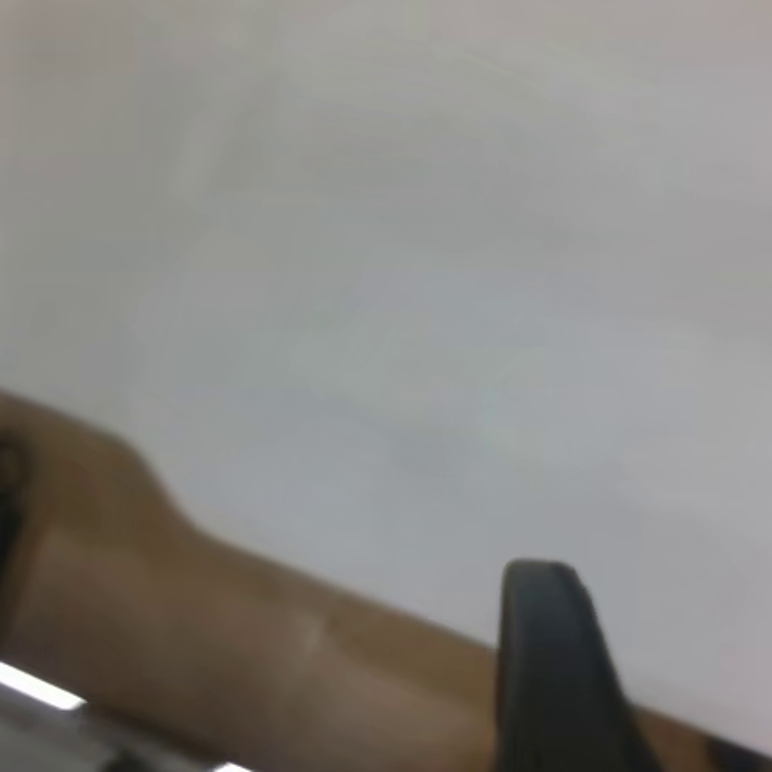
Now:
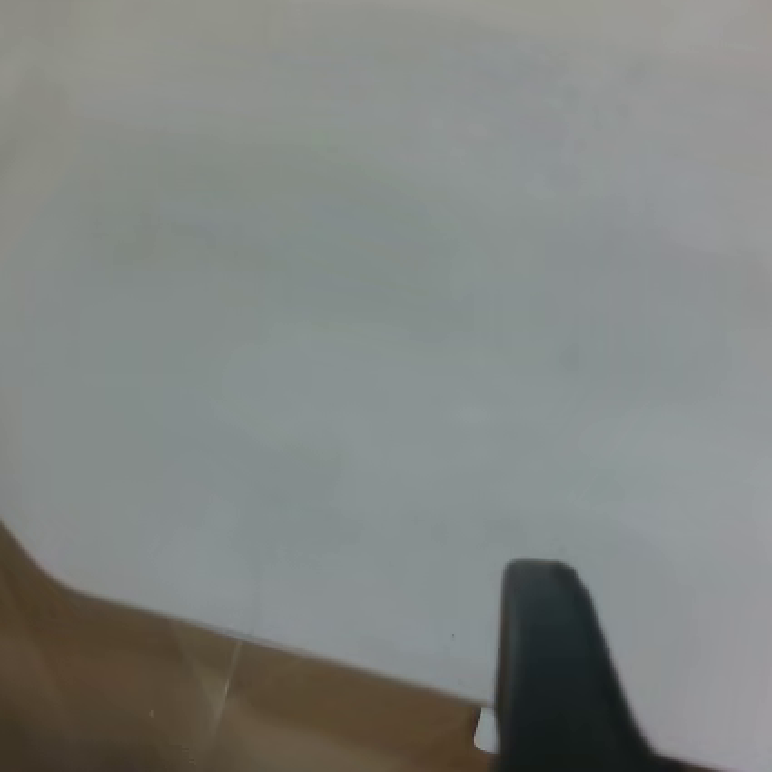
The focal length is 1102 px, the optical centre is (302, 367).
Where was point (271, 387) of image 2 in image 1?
[412, 362]
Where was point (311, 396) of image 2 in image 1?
[450, 375]
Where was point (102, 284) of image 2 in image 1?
[258, 248]
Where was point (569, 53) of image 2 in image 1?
[743, 50]
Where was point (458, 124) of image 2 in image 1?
[621, 115]
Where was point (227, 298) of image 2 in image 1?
[376, 272]
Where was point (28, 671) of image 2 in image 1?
[136, 590]
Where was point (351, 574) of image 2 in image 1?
[474, 550]
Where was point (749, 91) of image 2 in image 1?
out of view
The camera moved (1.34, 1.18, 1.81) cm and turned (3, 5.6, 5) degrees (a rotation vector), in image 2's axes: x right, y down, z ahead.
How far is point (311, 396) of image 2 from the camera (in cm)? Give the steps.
In image 1: (450, 375)
Lens distortion: small
Corrected for the turn = (450, 375) rotated by (-3, -5.6, -5) degrees = (344, 424)
Parallax in x = 344 - 311 = 33 px
Pixels from centre = 344 - 302 = 42 px
Depth = (focal length * move right - pixels from centre * move ahead) / parallax = (1102 * 1.34 - 42 * 1.81) / 33 = (1476.68 - 76.02) / 33 = 1400.66 / 33 = 42.4 cm
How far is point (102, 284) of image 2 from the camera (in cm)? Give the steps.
In image 1: (258, 248)
Lens distortion: small
Corrected for the turn = (258, 248) rotated by (-3, -5.6, -5) degrees = (142, 314)
Parallax in x = 142 - 102 = 40 px
Pixels from centre = 142 - 302 = -160 px
Depth = (focal length * move right - pixels from centre * move ahead) / parallax = (1102 * 1.34 - (-160) * 1.81) / 40 = (1476.68 - (-289.6)) / 40 = 1766.28 / 40 = 44.2 cm
